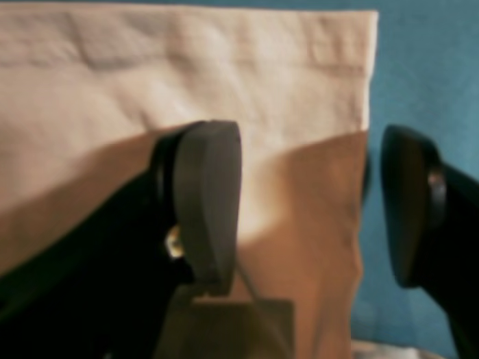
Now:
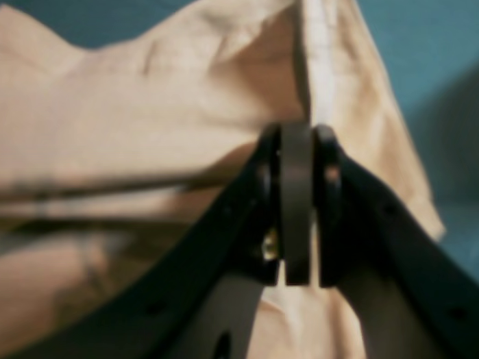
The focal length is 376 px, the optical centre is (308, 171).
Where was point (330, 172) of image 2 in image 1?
on the gripper
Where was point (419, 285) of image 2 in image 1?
on the gripper
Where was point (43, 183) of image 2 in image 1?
out of view
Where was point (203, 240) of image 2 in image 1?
on the gripper
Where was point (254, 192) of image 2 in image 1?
on the gripper
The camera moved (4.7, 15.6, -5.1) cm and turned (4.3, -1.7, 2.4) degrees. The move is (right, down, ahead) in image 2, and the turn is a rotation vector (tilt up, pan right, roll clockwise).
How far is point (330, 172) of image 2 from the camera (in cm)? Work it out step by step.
Match in image 1: it moves with the camera, so can't triangulate
Depth ≈ 9.5 cm
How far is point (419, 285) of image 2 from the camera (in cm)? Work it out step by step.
Match in image 1: it moves with the camera, so can't triangulate
Depth ≈ 6.2 cm
